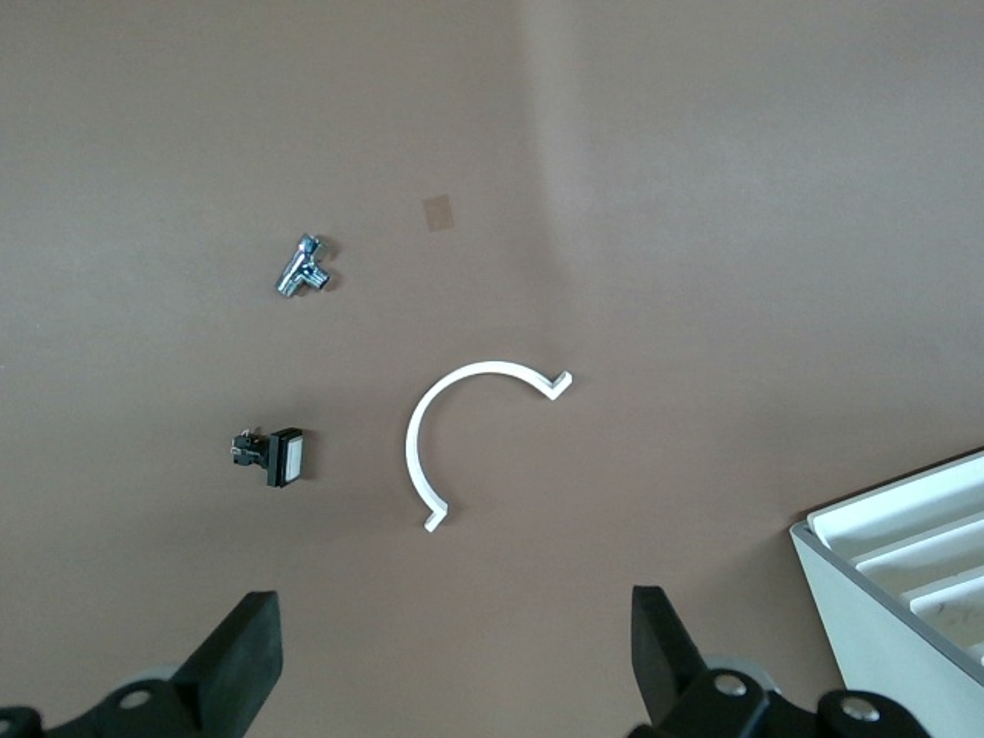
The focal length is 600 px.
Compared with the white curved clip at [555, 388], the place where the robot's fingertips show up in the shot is lower.
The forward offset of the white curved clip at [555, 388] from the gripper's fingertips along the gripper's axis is 396 millimeters.
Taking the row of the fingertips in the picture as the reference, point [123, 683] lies below it.
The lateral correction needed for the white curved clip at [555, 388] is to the right.
